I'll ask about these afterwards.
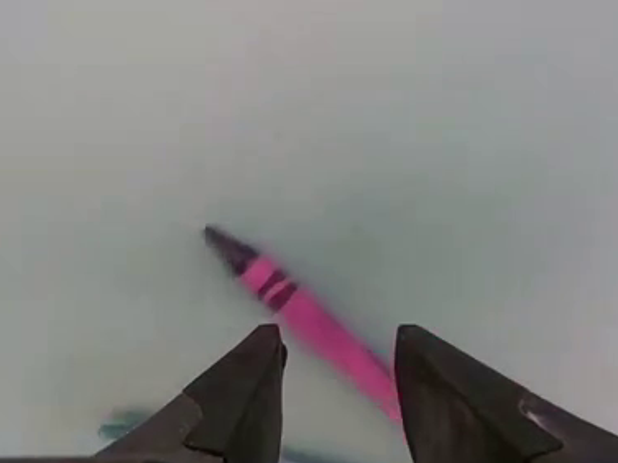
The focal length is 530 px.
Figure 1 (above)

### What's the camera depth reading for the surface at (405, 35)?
11.5 cm from the camera.

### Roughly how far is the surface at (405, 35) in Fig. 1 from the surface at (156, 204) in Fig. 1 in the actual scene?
6.5 cm or so.

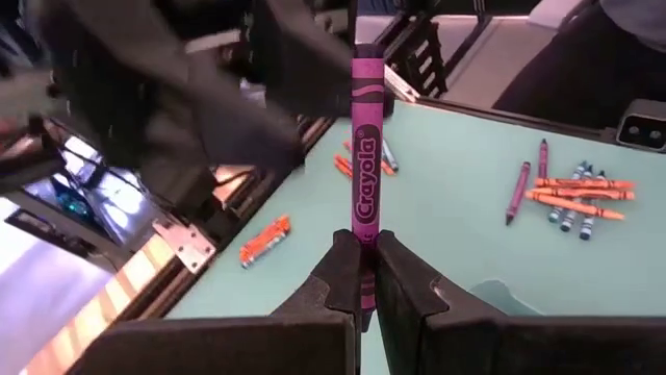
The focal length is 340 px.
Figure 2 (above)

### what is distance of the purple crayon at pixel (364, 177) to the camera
10.7 cm or so.

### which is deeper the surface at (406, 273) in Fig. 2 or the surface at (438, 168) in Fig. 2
The surface at (438, 168) in Fig. 2, it's more distant.

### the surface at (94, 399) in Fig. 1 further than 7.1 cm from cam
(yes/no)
Yes.

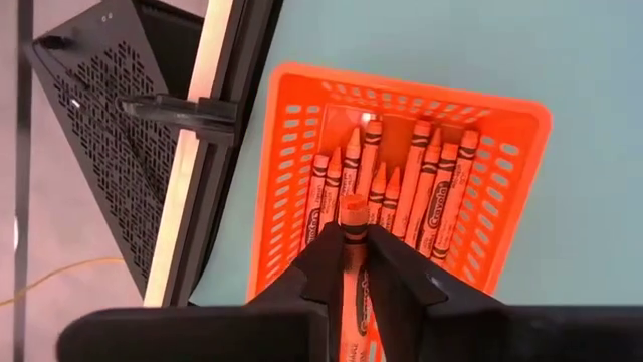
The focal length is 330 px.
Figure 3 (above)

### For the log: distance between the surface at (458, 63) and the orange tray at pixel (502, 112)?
It's about 4.4 cm.

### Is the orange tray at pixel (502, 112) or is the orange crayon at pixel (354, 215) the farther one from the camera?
I'd go with the orange tray.

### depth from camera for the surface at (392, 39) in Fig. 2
Estimated at 71.0 cm.

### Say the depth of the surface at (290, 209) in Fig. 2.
Around 53.5 cm.

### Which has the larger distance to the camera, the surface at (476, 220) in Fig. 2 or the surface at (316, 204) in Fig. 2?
Looks like the surface at (316, 204) in Fig. 2.

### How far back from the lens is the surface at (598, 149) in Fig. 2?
Estimated at 40.6 cm.

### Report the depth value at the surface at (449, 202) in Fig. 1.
12.1 cm, roughly.

